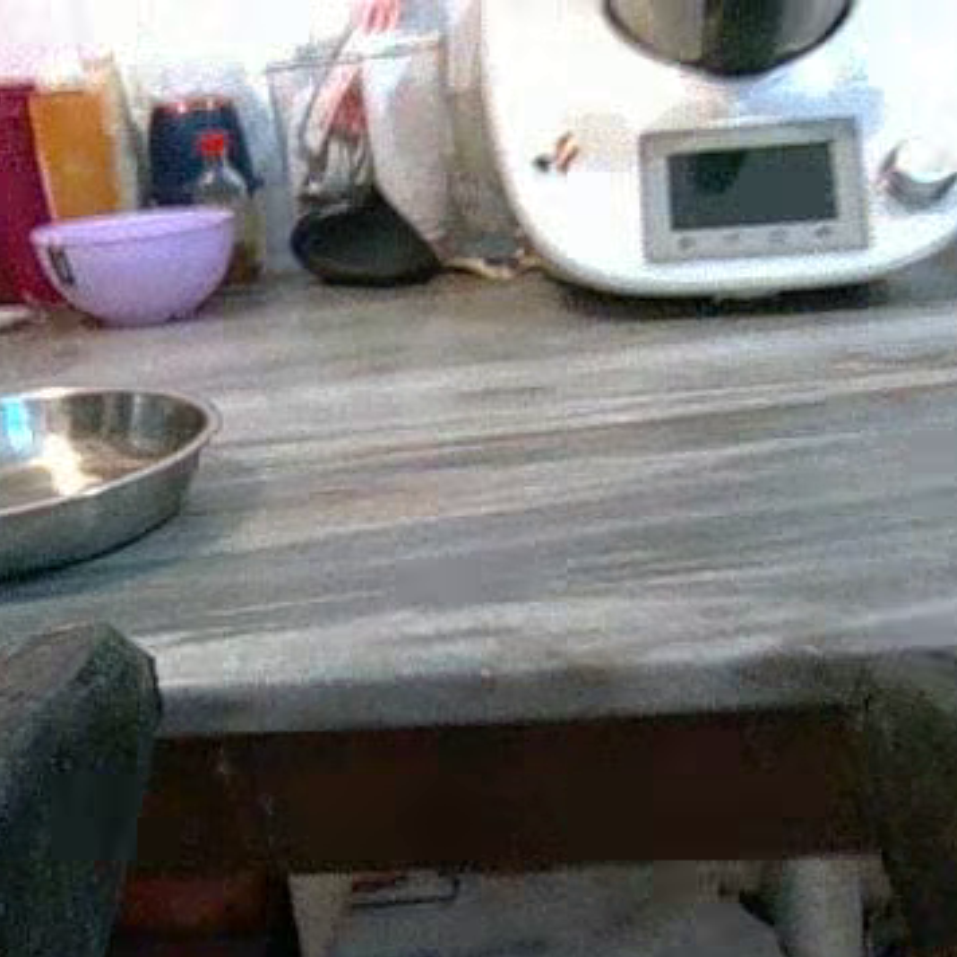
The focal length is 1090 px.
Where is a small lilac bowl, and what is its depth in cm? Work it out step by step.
Location: (141, 267)
Edges: (50, 278), (229, 258)
Size in pixels = √((229 − 50)² + (278 − 258)²) = 180 px
Physical size ≈ 12.0 cm
Distance = focal length × physical size / size in pixels = 1090 × 12.0 / 180 = 72.7 cm
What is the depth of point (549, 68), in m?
0.648
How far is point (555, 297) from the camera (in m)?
0.706
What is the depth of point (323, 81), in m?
0.811
